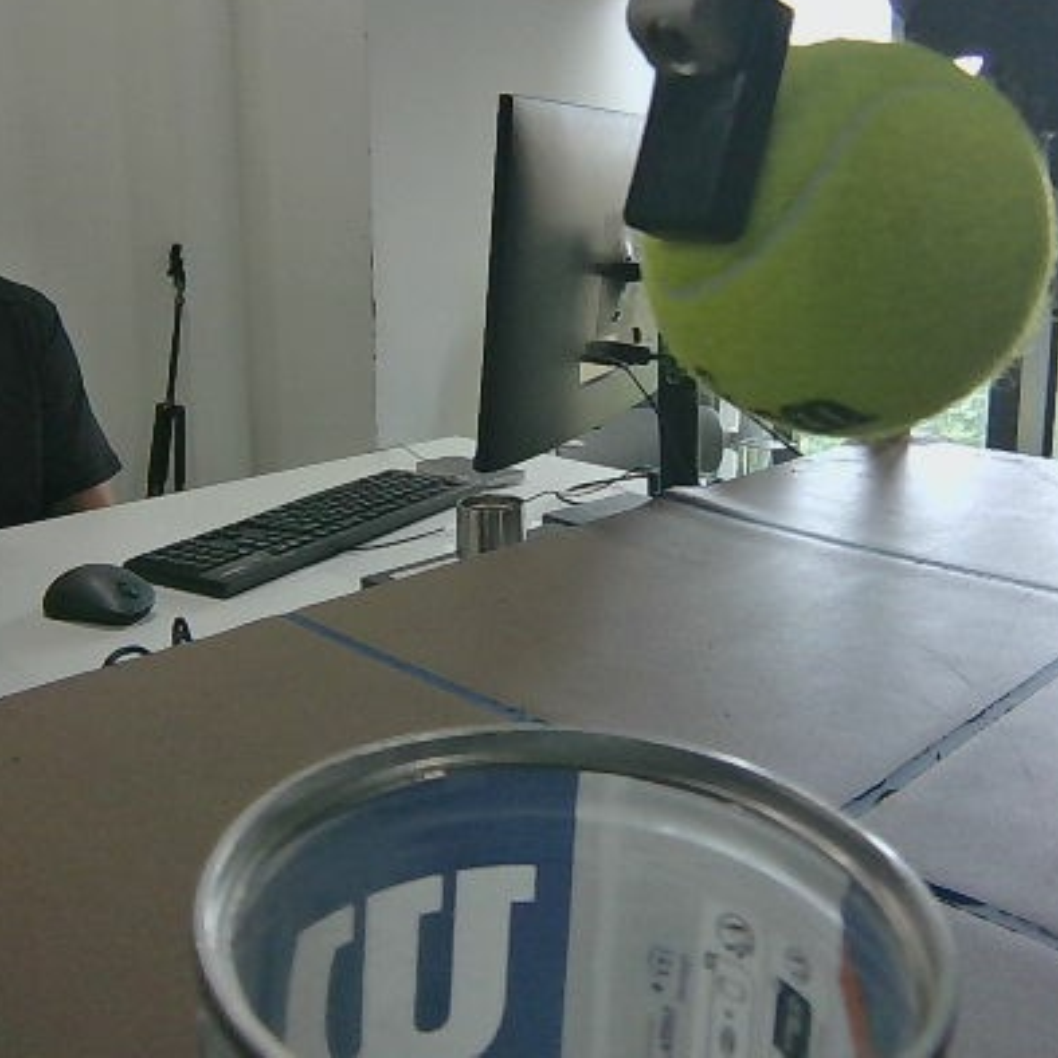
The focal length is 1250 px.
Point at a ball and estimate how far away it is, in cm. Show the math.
Pixel: (882, 280)
Edge pixels: (739, 407), (994, 88)
Size in the image = √((994 − 739)² + (407 − 88)²) = 408 px
Real size ≈ 6.9 cm
Distance = focal length × real size ÷ size in the image = 1250 × 6.9 ÷ 408 = 21.1 cm
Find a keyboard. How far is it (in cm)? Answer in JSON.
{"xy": [243, 554], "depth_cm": 124.0}
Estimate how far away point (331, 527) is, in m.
1.328
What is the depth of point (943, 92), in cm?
21.1
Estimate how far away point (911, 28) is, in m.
0.274
